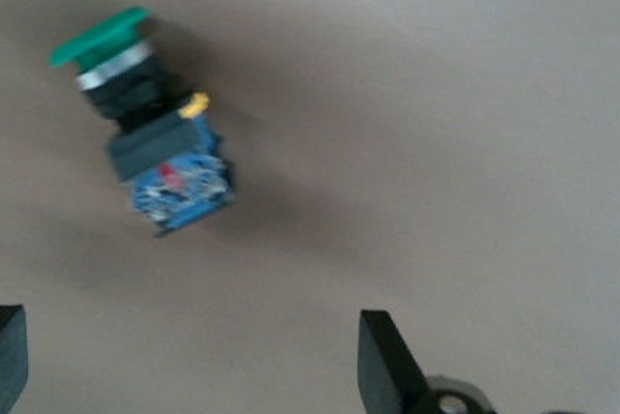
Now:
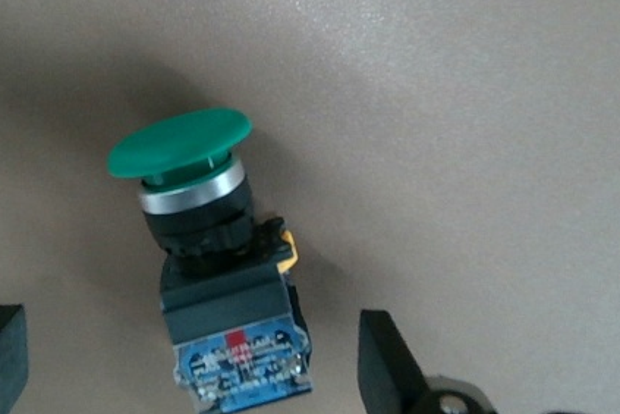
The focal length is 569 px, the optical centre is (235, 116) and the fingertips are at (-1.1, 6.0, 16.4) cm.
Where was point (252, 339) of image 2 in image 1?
[176, 169]
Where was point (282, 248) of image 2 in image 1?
[188, 98]
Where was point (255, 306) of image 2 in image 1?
[173, 143]
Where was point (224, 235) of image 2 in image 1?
[139, 94]
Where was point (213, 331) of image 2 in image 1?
[146, 167]
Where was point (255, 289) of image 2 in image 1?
[171, 131]
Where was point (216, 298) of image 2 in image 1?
[144, 143]
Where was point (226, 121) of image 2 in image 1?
[129, 12]
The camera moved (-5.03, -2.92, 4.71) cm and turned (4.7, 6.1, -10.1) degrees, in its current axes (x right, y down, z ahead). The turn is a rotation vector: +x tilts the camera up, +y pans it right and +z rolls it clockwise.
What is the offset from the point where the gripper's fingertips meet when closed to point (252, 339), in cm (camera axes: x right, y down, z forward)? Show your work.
Match in image 1: (176, 169)
Lens distortion: small
Without the rotation = (176, 169) rotated by (-4.7, -6.1, 10.1) degrees = (100, 201)
Parallax in x = 100 - 252 = -152 px
Pixels from centre = 100 - 235 = -135 px
Depth = (focal length * move right - pixels from centre * move ahead) / parallax = (569 * (-5.03) - (-135) * 4.71) / (-152) = (-2862.07 - (-635.85)) / (-152) = -2226.22 / (-152) = 14.6 cm
Right of the camera = (x - centre x) * depth / focal length = (252 - 235) * 14.6 / 569 = 0.4 cm
Down from the camera = (y - centre y) * depth / focal length = (339 - 116) * 14.6 / 569 = 5.7 cm
From the fingertips = (right, down, depth) - fingertips = (0.4, 5.7, 14.6) - (-1.1, 6.0, 16.4) = (1.5, -0.3, -1.8) cm
Between the fingers? yes
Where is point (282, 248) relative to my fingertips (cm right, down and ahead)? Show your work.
Match in image 1: (188, 98)
Lens distortion: small
Without the rotation = (188, 98) rotated by (-4.7, -6.1, 10.1) degrees = (126, 131)
Parallax in x = 126 - 282 = -156 px
Pixels from centre = 126 - 235 = -109 px
Depth = (focal length * move right - pixels from centre * move ahead) / parallax = (569 * (-5.03) - (-109) * 4.71) / (-156) = (-2862.07 - (-513.39)) / (-156) = -2348.68 / (-156) = 15.1 cm
Right of the camera = (x - centre x) * depth / focal length = (282 - 235) * 15.1 / 569 = 1.2 cm
Down from the camera = (y - centre y) * depth / focal length = (248 - 116) * 15.1 / 569 = 3.5 cm
From the fingertips = (right, down, depth) - fingertips = (1.2, 3.5, 15.1) - (-1.1, 6.0, 16.4) = (2.3, -2.5, -1.3) cm
Between the fingers? no
